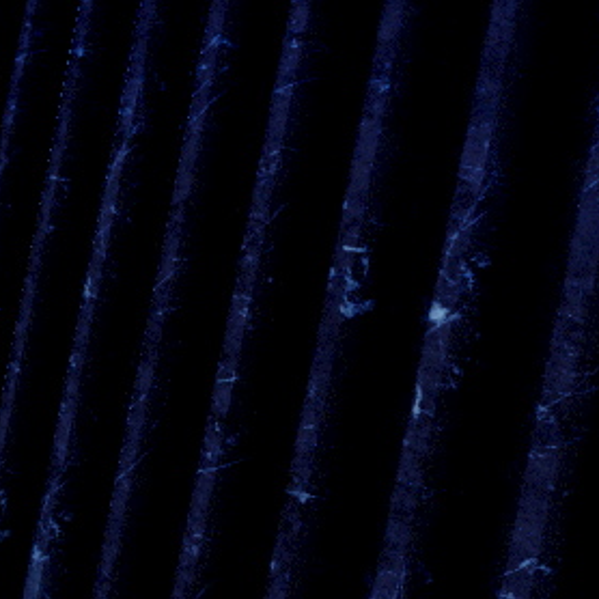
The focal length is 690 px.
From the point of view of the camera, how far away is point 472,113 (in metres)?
3.02

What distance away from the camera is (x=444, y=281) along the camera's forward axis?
3124 millimetres

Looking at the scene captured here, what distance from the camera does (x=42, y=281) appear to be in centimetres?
421

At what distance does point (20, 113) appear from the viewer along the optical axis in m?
4.25

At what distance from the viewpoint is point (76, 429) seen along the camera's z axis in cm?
412

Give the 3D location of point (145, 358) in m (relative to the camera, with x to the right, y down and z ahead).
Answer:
(-0.87, 0.30, 3.86)

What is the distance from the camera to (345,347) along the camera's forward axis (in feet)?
11.1

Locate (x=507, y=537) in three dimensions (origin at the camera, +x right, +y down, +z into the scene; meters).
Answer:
(0.83, 0.93, 3.11)

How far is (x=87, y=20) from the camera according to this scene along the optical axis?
3942 millimetres

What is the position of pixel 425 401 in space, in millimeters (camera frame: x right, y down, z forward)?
(532, 416, 3198)

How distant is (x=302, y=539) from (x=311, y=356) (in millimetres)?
858

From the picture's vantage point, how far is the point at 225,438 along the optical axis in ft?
12.0

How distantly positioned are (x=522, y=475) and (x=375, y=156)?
148 cm

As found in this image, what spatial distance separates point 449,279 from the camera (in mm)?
3116

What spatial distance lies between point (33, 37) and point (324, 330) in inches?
107

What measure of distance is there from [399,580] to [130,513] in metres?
1.52
